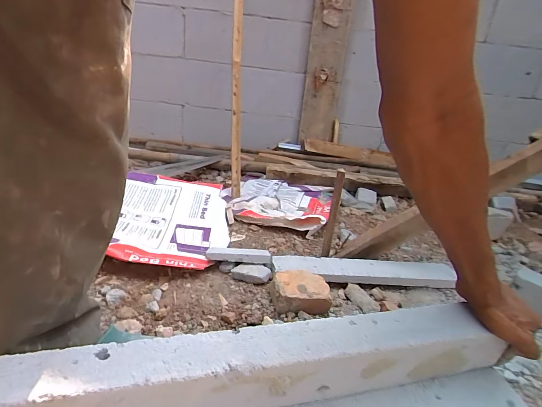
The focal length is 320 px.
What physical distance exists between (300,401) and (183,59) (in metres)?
1.471

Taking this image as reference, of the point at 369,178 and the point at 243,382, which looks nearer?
the point at 243,382

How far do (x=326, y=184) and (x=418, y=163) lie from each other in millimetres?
921

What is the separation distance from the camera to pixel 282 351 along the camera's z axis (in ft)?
1.020

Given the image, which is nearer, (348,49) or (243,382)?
(243,382)

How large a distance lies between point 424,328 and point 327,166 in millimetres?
993

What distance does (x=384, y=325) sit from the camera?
0.363 meters

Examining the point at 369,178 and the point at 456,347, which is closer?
the point at 456,347

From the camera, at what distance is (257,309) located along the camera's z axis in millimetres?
584

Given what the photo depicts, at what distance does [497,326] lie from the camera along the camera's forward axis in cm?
37.1

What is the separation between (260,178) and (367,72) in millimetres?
670

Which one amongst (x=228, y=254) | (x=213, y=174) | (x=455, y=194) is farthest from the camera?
(x=213, y=174)

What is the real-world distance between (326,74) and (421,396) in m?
1.335

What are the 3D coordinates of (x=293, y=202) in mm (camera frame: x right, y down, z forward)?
(78, -4, 1088)

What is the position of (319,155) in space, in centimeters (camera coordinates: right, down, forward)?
(22.6, -22.4, 146.4)

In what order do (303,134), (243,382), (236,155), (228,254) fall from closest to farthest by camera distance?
1. (243,382)
2. (228,254)
3. (236,155)
4. (303,134)

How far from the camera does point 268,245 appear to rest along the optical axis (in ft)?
2.732

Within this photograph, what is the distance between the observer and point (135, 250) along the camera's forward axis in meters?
0.666

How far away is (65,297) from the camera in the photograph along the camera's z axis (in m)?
0.349

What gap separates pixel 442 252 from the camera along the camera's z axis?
31.33 inches

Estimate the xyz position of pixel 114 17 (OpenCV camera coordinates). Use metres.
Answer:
(-0.132, -0.156, 0.265)

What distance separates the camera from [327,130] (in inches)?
58.26

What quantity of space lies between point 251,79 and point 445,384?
1.456 m
